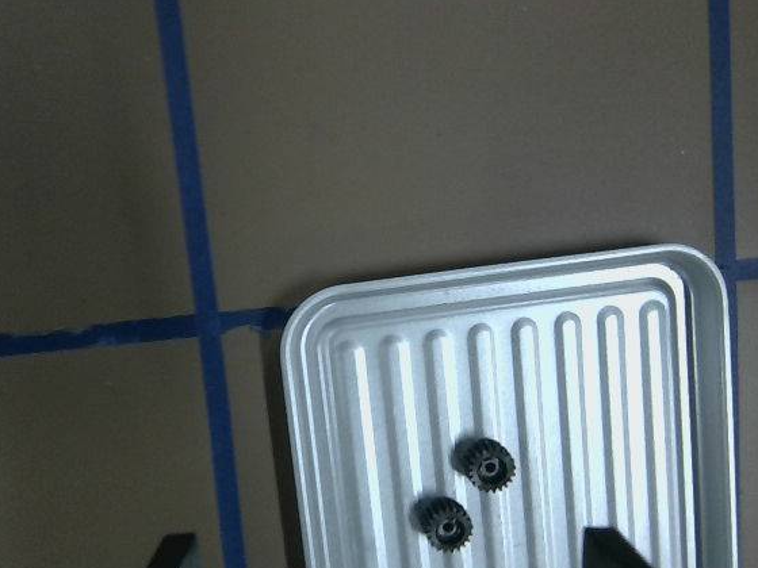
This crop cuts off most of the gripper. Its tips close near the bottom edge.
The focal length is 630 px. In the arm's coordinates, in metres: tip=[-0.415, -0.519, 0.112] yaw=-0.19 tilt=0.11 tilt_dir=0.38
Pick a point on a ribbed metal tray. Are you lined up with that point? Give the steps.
Ribbed metal tray: at (585, 361)
Going straight down, the gripper lands at: (342, 431)
Error right in the picture ≈ 0.113 m
Error up in the picture ≈ 0.028 m
Picture right, in the arm's axes = (cos(yaw), sin(yaw)) = (cos(-0.19), sin(-0.19)) = (0.982, -0.189)
Picture up, in the arm's axes = (-sin(yaw), cos(yaw)) = (0.189, 0.982)
Move = error right × picture right + error up × picture up = 0.113 × (0.982, -0.189) + 0.028 × (0.189, 0.982) = (0.116, 0.006) m
New position = tip + move = (-0.415, -0.519) + (0.116, 0.006) = (-0.299, -0.513) m
Distance to move = √(0.116² + 0.006²) = 0.116 m
Lined up (within 0.02 m)? 0.116 ≥ 0.02, so no
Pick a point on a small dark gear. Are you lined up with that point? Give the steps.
Small dark gear: at (443, 519)
Going straight down, the gripper lands at: (342, 431)
Error right in the picture ≈ 0.045 m
Error up in the picture ≈ -0.042 m
Picture right, in the arm's axes = (cos(yaw), sin(yaw)) = (cos(-0.19), sin(-0.19)) = (0.982, -0.189)
Picture up, in the arm's axes = (-sin(yaw), cos(yaw)) = (0.189, 0.982)
Move = error right × picture right + error up × picture up = 0.045 × (0.982, -0.189) + (-0.042) × (0.189, 0.982) = (0.036, -0.050) m
New position = tip + move = (-0.415, -0.519) + (0.036, -0.050) = (-0.379, -0.569) m
Distance to move = √(0.036² + (-0.050)²) = 0.062 m
Lined up (within 0.02 m)? 0.062 ≥ 0.02, so no
